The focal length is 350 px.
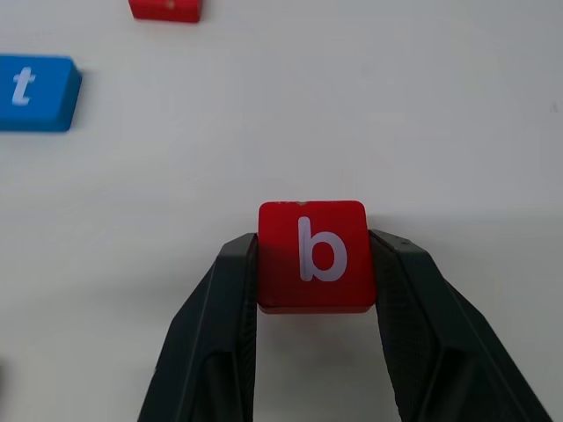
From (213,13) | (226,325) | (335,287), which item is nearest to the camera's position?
(226,325)

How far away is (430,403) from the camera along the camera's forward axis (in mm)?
65

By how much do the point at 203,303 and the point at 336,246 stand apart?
4.1 centimetres

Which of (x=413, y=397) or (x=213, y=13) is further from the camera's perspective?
(x=213, y=13)

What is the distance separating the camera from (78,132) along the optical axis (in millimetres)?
138

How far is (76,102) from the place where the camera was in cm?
14.3

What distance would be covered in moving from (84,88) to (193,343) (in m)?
0.131

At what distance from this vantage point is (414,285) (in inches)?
2.68

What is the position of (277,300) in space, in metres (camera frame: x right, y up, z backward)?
(0.000, -0.023, -0.089)

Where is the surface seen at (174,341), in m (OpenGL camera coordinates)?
(-0.018, -0.023, -0.062)

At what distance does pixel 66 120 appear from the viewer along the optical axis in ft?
0.444

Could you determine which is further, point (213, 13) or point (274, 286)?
point (213, 13)

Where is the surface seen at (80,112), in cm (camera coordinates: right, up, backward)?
(-8.0, 4.0, -14.2)

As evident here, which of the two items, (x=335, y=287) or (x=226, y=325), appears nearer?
(x=226, y=325)

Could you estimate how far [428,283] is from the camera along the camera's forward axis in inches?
2.70

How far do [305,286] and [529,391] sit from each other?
0.049 meters

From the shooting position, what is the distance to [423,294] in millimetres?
66

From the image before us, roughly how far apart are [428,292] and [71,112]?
0.471ft

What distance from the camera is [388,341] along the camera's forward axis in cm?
8.1

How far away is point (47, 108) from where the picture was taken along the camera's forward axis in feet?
0.424

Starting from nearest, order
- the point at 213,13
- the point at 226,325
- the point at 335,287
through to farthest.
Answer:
1. the point at 226,325
2. the point at 335,287
3. the point at 213,13

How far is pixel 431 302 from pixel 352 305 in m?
0.026

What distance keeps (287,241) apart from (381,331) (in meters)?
0.033
